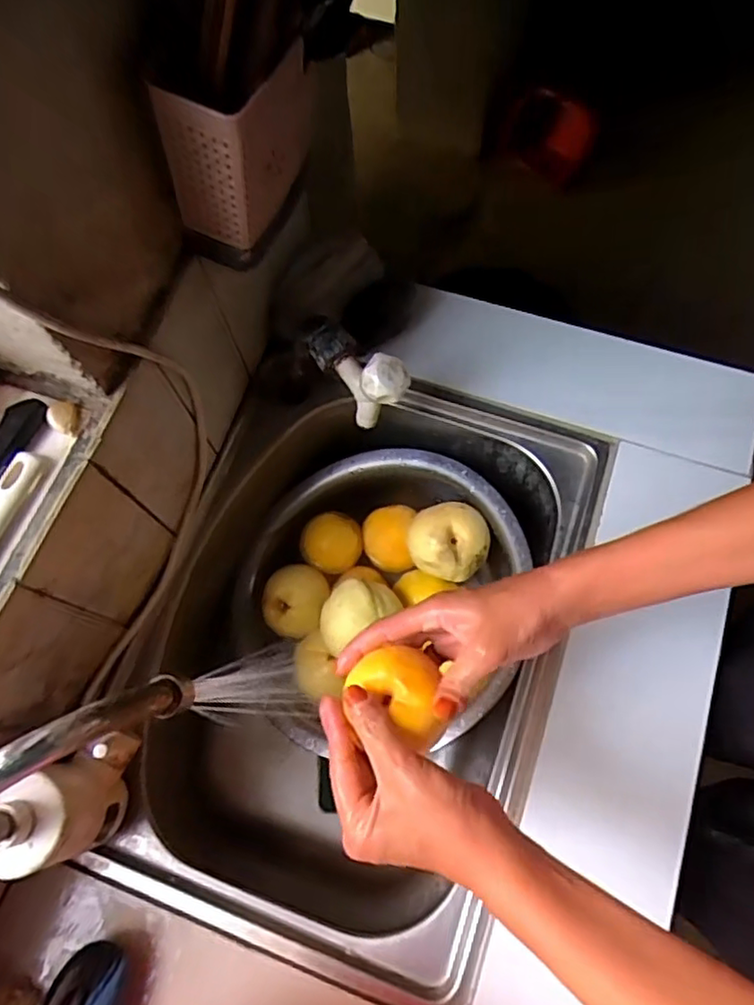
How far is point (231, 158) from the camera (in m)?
0.413
